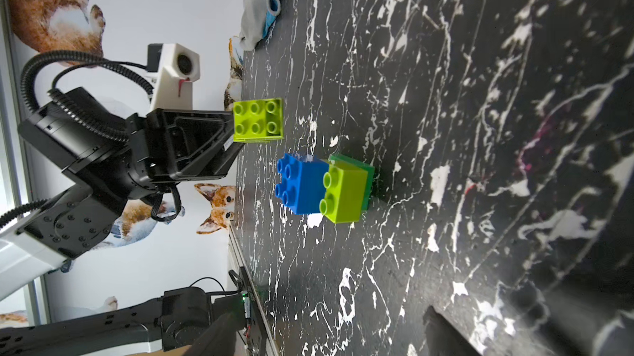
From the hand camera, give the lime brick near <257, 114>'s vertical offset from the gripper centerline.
Up: 4.9 cm
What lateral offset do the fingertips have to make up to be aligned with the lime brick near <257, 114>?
Left: 6.6 cm
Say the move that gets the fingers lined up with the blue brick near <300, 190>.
Left: 2.0 cm; up: 2.3 cm
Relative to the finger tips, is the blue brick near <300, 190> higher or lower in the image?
Higher
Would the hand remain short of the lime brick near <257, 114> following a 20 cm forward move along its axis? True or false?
False
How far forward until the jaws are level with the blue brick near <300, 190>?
Roughly 6.6 cm
